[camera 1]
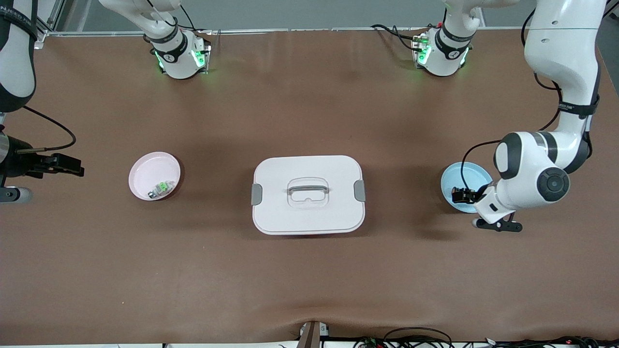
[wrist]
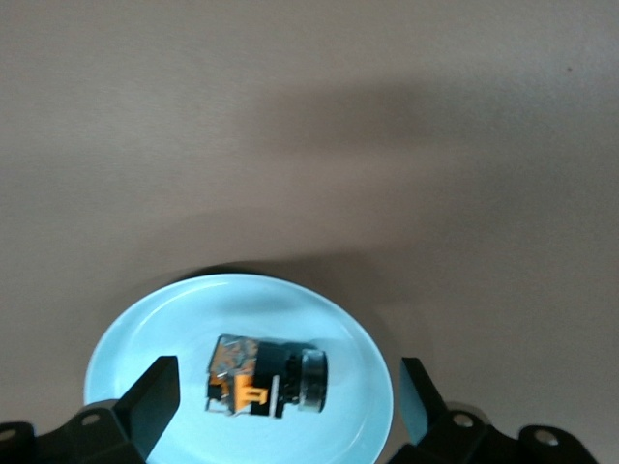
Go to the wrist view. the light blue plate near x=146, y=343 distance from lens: 0.23 meters
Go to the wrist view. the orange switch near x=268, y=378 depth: 0.20 meters
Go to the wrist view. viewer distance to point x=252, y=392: 0.20 meters
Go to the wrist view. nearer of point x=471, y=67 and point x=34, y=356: point x=471, y=67
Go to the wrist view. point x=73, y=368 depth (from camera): 0.24 meters
